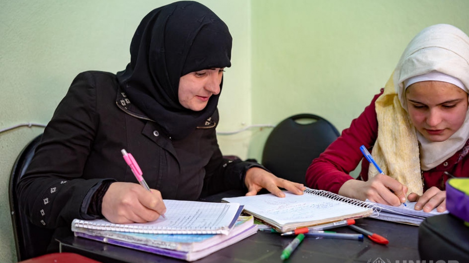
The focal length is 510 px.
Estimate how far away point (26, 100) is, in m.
1.089
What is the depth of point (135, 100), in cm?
96.7
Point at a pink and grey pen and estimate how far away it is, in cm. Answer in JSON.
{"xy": [136, 170], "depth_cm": 76.4}
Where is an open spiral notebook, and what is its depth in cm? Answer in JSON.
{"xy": [178, 220], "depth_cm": 75.0}
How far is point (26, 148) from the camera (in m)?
1.055
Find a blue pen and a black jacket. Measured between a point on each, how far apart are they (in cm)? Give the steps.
Blue pen: at (372, 161), depth ≈ 100.5 cm
Black jacket: at (101, 156), depth ≈ 94.8 cm
Offset across the image ≈ 52.2 cm
Depth offset = 100.5 − 94.8 = 5.7 cm
Total distance = √(offset across the image² + depth offset²) = √(52.2² + 5.7²) = 52.5 cm
